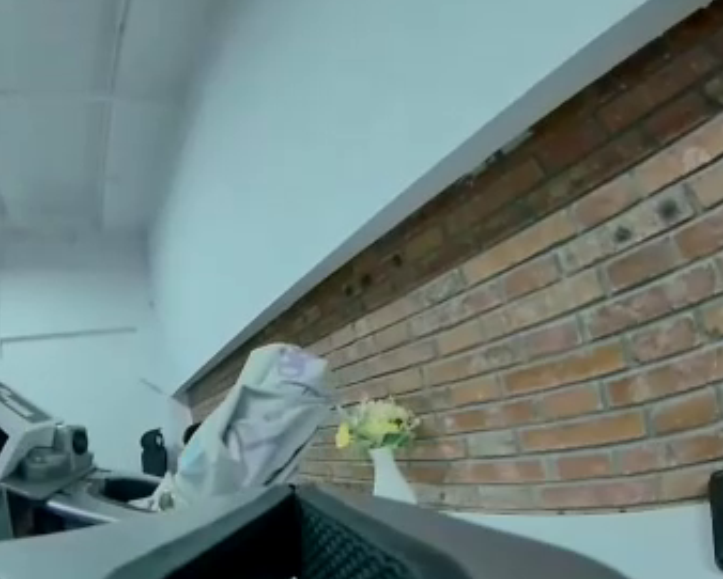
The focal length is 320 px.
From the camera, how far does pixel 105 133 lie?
160.1 cm

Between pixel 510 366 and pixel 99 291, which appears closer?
pixel 510 366

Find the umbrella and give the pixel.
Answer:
[264,409]

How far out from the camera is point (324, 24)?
2.410 ft

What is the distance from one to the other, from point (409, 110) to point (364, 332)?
1.783 feet

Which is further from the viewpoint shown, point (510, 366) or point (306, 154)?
point (306, 154)

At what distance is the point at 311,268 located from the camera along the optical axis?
2.679ft

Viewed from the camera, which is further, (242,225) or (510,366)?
(242,225)

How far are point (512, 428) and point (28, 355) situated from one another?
9.771 feet

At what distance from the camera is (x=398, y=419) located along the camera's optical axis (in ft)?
2.319

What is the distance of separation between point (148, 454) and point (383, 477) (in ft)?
6.932

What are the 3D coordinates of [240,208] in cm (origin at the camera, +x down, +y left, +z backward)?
(-30.2, 42.9, -110.1)

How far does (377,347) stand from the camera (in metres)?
0.838

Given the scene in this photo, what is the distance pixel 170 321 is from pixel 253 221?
1453 mm

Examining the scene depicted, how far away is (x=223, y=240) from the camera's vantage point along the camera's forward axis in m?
1.222

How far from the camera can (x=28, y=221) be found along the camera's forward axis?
1.807m

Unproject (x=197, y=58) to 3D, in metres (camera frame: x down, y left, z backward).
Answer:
(-1.316, 0.850, -1.456)

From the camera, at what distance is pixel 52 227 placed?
2003 millimetres
